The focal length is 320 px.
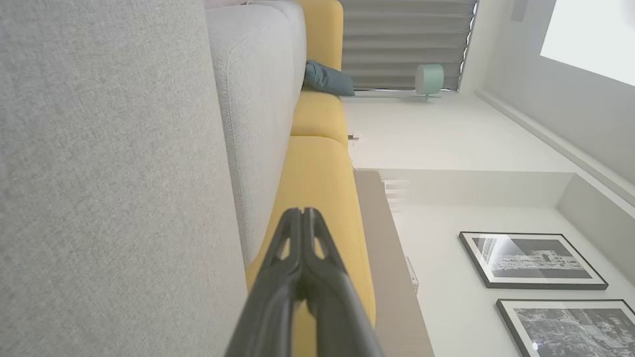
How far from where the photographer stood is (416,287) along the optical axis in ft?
4.294

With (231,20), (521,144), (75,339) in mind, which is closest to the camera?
(75,339)

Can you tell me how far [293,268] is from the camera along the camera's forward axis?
7.7cm

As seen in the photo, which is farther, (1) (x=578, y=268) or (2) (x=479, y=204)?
(2) (x=479, y=204)

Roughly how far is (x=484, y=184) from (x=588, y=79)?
1.114 m

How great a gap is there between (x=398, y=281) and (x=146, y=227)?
122.1cm

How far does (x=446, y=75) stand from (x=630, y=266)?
2.649 m

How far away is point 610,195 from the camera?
1.891 meters

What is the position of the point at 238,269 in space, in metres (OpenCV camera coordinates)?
(-0.120, 0.138, 0.477)

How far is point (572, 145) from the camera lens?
7.935 feet

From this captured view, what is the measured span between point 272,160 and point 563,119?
264.0cm

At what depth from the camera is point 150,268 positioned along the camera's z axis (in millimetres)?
222

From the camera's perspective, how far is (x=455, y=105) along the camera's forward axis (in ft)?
11.067

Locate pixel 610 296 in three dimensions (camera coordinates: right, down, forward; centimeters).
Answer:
(144.7, 58.2, 157.2)

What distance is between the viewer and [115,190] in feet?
0.610

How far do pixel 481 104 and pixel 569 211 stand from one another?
1661mm

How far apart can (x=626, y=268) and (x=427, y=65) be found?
2.330m

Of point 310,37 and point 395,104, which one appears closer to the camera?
point 310,37

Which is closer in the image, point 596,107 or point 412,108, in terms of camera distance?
point 596,107

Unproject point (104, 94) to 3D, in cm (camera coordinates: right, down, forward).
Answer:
(-12.3, -4.9, 17.8)

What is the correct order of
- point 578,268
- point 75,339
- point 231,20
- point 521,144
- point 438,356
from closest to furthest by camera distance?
point 75,339 → point 231,20 → point 438,356 → point 578,268 → point 521,144

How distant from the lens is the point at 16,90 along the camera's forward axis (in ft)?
0.408

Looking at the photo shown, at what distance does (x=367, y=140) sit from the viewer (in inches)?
99.66
